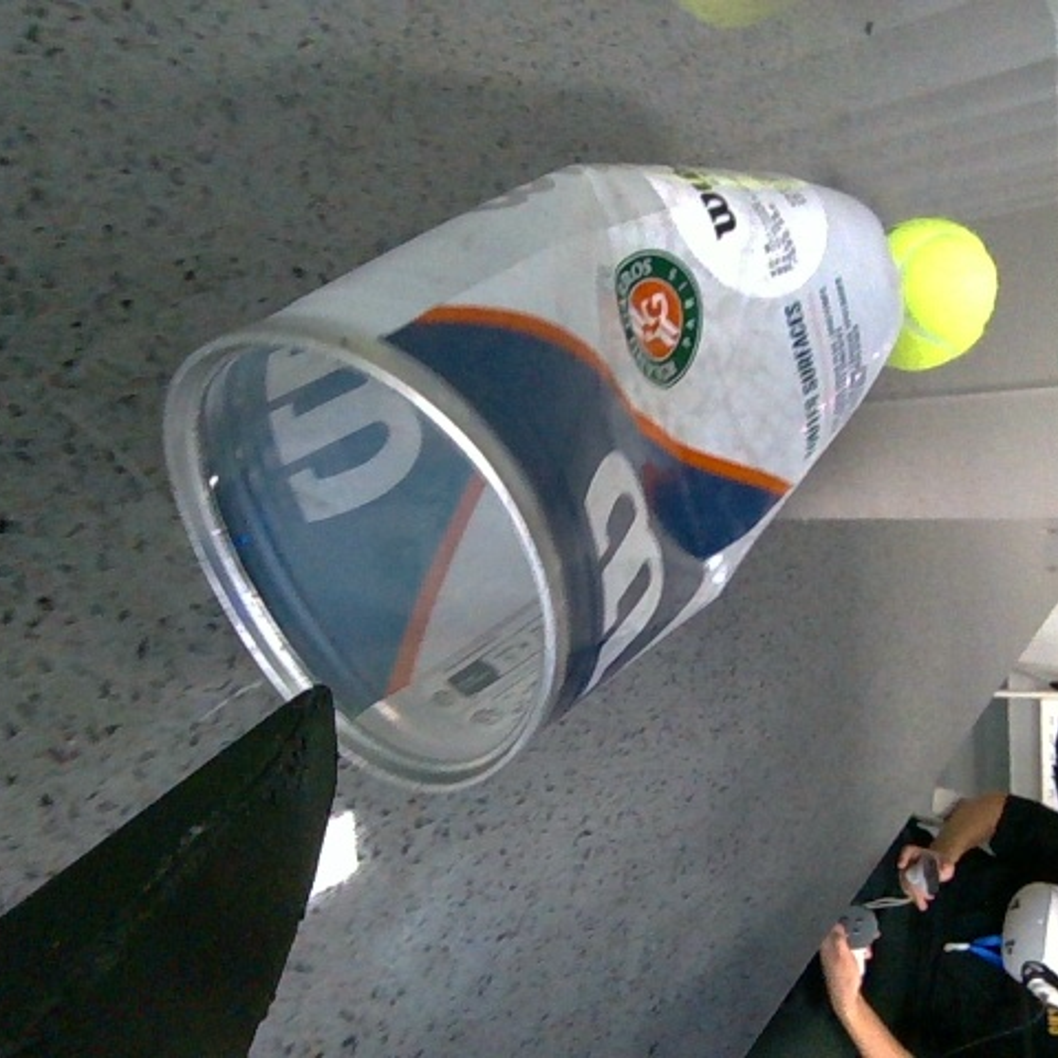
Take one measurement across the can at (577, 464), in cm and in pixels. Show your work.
Real size ≈ 7.7 cm
Opposite edges: (453, 222), (665, 636)
Size in pixels = sqrt((665 - 453)^2 + (636 - 222)^2) = 465 px
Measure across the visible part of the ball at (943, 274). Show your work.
Real size ≈ 6.2 cm
Opposite edges: (943, 219), (943, 362)
Size in pixels = 362 - 219 = 143 px
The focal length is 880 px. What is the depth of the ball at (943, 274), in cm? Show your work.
Distance = focal length * real size / size in pixels = 880 * 6.2 / 143 = 38.2 cm
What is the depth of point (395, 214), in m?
0.186
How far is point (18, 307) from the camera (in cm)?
12.6
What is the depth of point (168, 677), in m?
0.146
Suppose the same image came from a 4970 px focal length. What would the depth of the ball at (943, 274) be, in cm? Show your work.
Distance = focal length * real size / size in pixels = 4970 * 6.2 / 143 = 215.5 cm
